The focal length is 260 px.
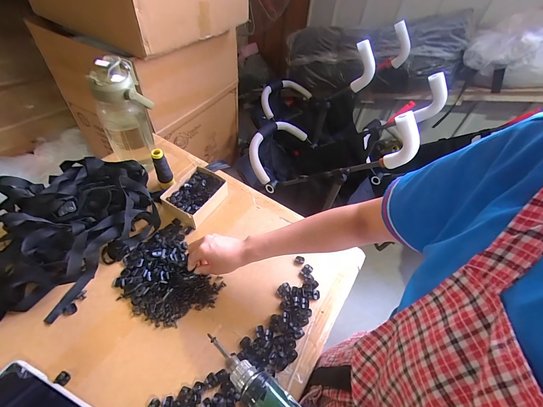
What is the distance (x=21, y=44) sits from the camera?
1095mm

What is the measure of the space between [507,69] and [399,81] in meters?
0.45

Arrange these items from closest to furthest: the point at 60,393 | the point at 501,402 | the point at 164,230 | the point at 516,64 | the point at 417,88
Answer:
the point at 501,402
the point at 60,393
the point at 164,230
the point at 516,64
the point at 417,88

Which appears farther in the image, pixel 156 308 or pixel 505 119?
pixel 505 119

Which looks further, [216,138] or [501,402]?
[216,138]

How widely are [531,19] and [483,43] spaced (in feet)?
0.83

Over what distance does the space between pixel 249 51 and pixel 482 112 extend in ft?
5.47

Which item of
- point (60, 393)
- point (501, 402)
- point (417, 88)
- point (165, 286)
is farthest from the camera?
point (417, 88)

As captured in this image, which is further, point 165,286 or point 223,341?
point 165,286

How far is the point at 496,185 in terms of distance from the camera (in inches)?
8.03

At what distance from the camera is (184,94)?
1154 mm

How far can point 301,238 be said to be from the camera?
1.466ft

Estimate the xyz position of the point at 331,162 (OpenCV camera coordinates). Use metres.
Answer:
(0.330, -0.225, 1.443)

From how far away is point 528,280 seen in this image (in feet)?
0.52

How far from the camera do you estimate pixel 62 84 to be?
1.12m

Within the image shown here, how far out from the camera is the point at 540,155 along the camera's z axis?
18.4 centimetres

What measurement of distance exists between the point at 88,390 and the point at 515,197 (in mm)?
565

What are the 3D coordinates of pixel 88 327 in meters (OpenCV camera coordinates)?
(-0.313, 0.212, 0.444)

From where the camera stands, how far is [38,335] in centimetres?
42.5

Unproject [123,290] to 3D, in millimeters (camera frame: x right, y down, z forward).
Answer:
(-281, 165, 493)

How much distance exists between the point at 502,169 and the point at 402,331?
0.15m

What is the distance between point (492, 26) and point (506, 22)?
6.1cm

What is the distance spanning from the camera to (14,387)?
370mm
